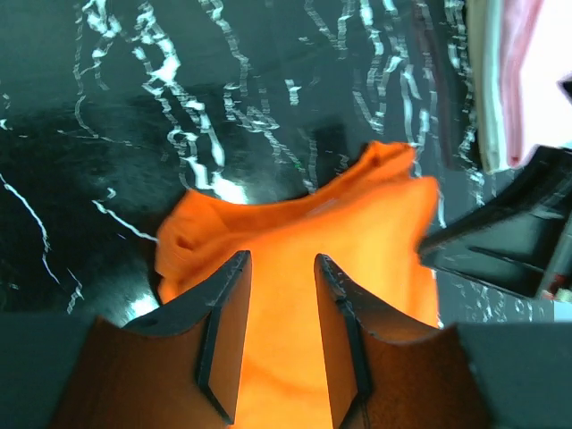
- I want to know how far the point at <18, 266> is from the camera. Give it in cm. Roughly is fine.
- 14 centimetres.
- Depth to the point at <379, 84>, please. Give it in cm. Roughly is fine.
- 28 centimetres.
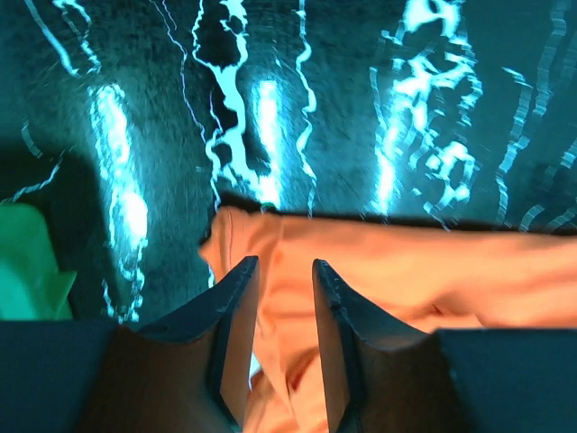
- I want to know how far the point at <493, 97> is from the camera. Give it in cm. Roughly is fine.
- 20 centimetres.
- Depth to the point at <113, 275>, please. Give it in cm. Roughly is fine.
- 20 centimetres.
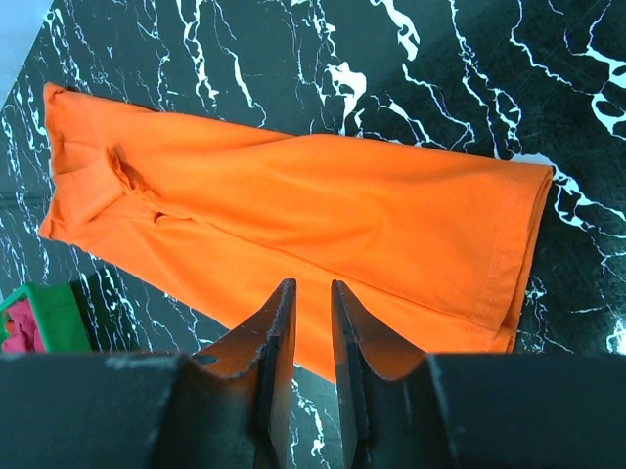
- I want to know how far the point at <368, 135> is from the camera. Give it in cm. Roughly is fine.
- 29 centimetres.
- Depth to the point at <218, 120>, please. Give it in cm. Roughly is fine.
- 37 centimetres.
